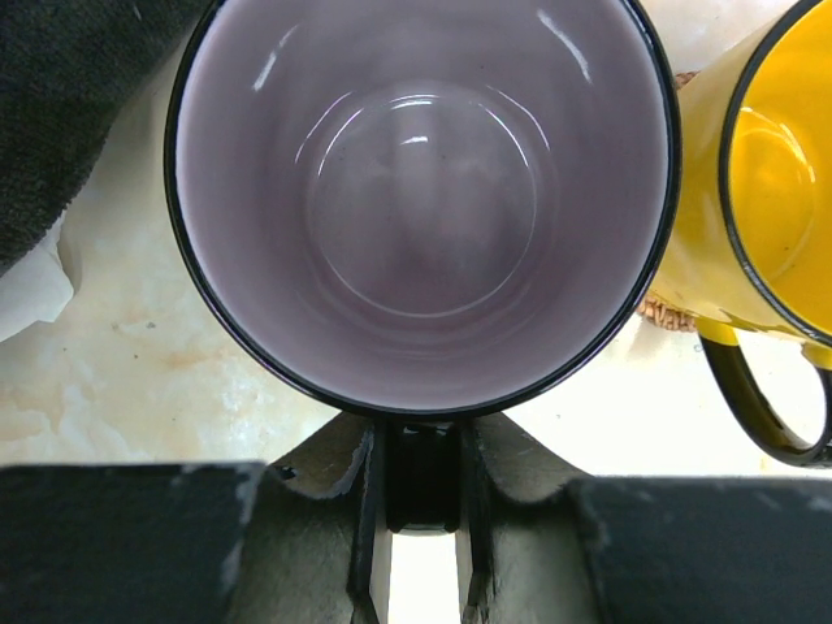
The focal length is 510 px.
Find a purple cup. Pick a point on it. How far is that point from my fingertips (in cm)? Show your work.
Where the fingertips would meet: pixel (425, 378), depth ≈ 14.9 cm
Purple cup: pixel (423, 191), depth ≈ 13.3 cm
Ahead = object depth − fingertip depth = 13.3 − 14.9 = -1.6 cm
Right of the fingertips ≈ -0.1 cm
Down from the fingertips ≈ -5.1 cm
Distance = √(ahead² + right² + down²) = √((-1.6)² + (-0.1)² + (-5.1)²) = 5.3 cm
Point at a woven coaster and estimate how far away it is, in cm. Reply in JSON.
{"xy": [663, 315], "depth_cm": 20.0}
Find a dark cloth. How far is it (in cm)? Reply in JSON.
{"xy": [76, 57], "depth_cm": 13.0}
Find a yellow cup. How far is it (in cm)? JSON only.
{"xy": [746, 265], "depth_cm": 11.1}
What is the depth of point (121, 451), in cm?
20.7
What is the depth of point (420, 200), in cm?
13.4
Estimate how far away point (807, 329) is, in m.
0.113
